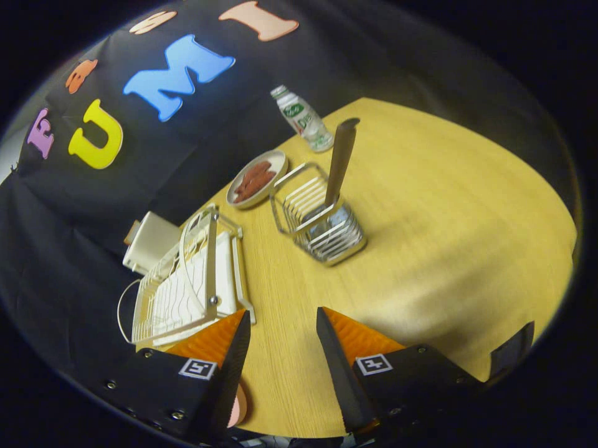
Tell me the distance from the viewpoint to the white dish rack at pixel (178,292). [cm]
39.9 cm
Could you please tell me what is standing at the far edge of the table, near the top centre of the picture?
It is a white bottle with a green label.
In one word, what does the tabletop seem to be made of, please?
Wood
Measure how far the table at pixel (440,249) and pixel (246,292) are from each other. [cm]
27.2 cm
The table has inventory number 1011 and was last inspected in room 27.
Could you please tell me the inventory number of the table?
The table's inventory number is 1011.
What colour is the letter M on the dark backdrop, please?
Bright blue
